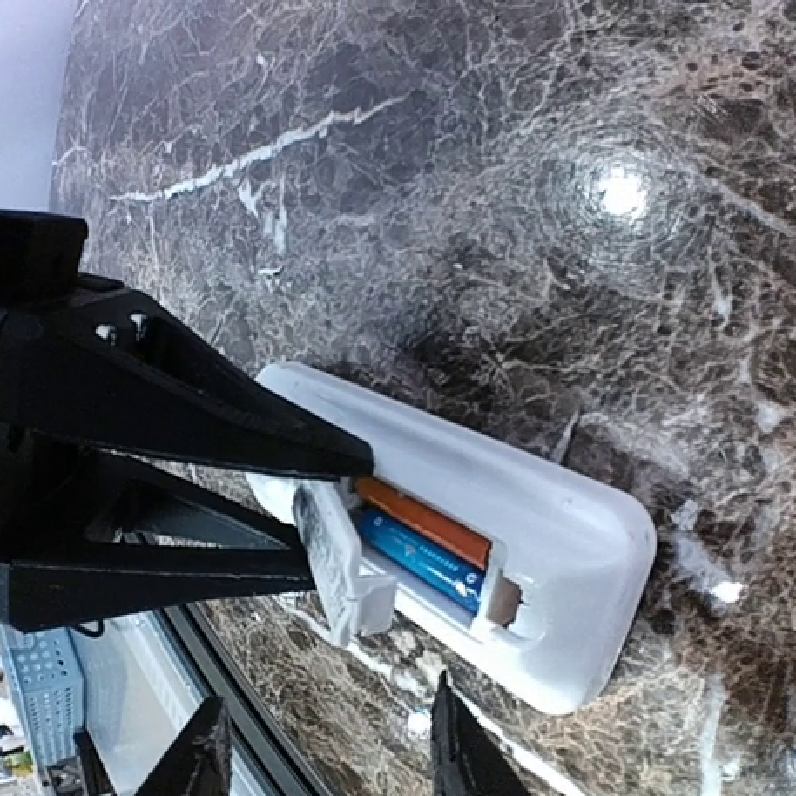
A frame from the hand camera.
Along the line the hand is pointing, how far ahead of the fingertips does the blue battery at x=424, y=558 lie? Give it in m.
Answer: Around 0.040 m forward.
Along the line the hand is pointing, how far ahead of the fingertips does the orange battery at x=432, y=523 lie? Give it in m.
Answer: Around 0.041 m forward.
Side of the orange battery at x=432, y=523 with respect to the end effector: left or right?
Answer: right
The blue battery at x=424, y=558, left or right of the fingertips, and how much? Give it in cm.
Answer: Roughly 2.0 cm right for the blue battery at x=424, y=558.
